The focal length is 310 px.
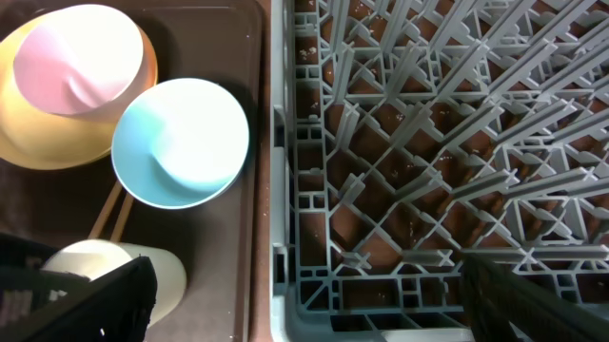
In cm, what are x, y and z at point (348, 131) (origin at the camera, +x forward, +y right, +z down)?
(25.2, 3.8, -3.1)

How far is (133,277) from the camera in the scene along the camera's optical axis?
83 millimetres

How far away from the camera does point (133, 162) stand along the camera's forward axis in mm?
276

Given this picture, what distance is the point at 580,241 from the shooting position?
271 millimetres

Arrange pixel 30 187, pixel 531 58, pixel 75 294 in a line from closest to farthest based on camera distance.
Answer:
pixel 75 294 → pixel 531 58 → pixel 30 187

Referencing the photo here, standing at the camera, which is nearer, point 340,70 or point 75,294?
point 75,294

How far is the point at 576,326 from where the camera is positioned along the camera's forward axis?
0.056 m

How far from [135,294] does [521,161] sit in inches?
13.35

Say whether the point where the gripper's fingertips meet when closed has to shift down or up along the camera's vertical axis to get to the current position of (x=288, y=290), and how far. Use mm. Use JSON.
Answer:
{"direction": "down", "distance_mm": 47}

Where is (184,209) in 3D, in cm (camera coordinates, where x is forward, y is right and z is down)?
(29.6, -11.3, 3.8)

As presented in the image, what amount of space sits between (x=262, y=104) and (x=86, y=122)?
0.600ft

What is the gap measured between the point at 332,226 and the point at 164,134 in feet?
0.613

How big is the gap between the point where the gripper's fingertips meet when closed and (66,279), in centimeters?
18.8

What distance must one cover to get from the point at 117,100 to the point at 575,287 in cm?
43.7

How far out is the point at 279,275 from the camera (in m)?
0.202

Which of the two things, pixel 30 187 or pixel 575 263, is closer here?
pixel 575 263

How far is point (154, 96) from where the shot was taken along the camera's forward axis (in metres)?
0.278

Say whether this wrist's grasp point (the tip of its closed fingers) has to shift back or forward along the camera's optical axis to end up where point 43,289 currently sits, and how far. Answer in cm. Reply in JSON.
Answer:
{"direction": "forward", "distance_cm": 9.3}

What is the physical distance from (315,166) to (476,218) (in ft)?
0.520

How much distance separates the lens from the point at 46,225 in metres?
0.293

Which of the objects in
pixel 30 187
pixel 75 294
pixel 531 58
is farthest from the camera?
pixel 30 187

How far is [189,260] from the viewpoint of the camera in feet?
0.929

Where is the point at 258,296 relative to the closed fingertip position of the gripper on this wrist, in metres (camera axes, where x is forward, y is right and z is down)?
(0.180, -0.038, 0.079)

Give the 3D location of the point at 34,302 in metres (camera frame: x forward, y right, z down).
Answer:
(0.184, -0.160, 0.080)

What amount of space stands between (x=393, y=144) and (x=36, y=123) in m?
0.365

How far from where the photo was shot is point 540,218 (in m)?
0.280
